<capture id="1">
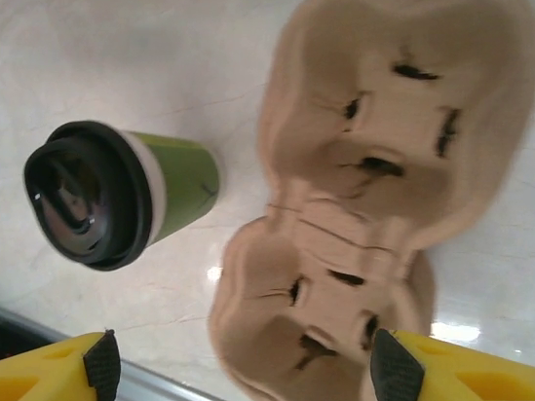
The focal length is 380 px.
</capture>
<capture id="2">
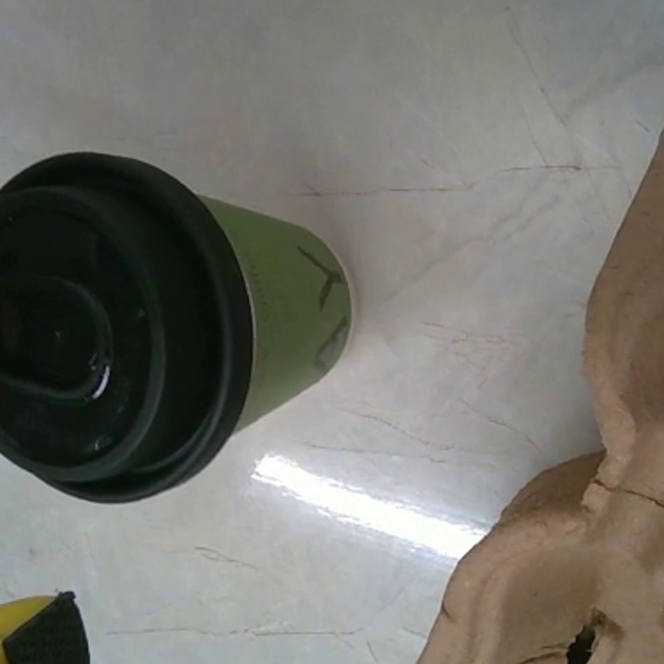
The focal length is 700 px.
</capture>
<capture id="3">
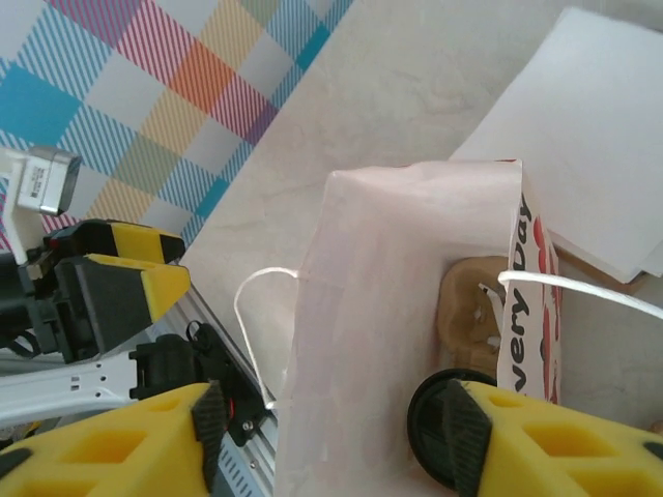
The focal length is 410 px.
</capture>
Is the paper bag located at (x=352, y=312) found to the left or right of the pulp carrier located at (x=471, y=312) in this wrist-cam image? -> left
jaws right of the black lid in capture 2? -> yes
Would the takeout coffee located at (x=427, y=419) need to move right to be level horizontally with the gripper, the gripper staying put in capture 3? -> no
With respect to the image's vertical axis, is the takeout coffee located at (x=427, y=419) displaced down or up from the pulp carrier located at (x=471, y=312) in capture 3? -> down
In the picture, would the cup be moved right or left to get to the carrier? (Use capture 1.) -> right
